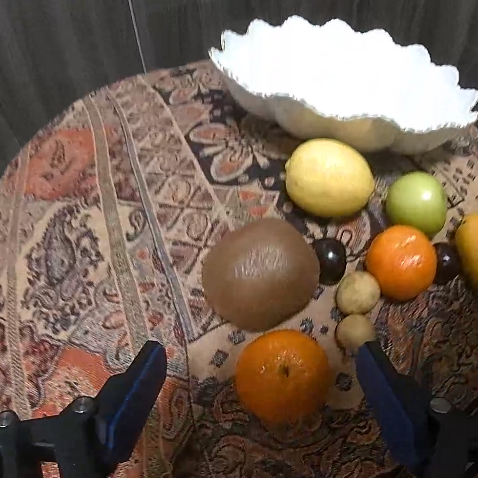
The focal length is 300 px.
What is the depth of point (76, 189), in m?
0.235
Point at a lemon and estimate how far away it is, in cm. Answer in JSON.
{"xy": [331, 181], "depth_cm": 18.2}
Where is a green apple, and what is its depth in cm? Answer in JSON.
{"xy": [415, 197], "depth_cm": 18.2}
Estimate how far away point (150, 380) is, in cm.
9.4
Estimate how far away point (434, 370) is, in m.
0.158
